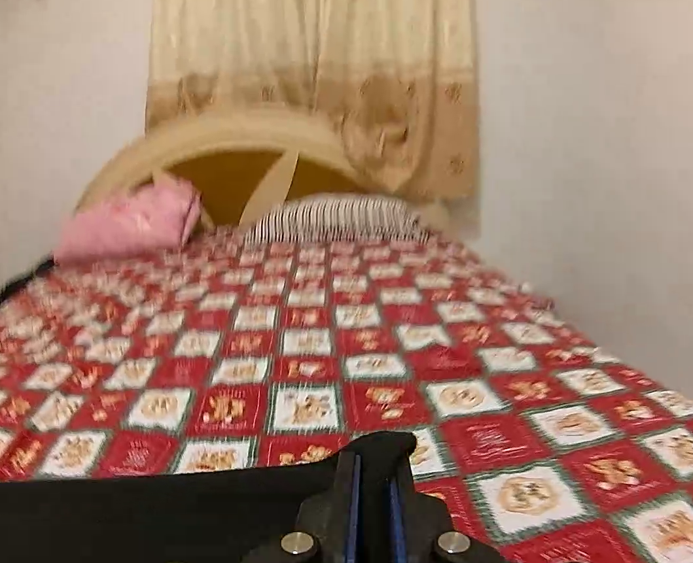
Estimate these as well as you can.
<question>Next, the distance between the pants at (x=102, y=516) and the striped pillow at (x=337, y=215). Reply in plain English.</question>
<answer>About 1.32 m, straight-line.</answer>
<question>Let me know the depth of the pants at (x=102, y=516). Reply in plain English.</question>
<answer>The camera is 0.15 m from the pants at (x=102, y=516).</answer>
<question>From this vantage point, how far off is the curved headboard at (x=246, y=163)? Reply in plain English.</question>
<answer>Estimated at 1.62 m.</answer>
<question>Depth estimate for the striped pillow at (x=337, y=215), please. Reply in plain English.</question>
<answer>Estimated at 1.42 m.</answer>
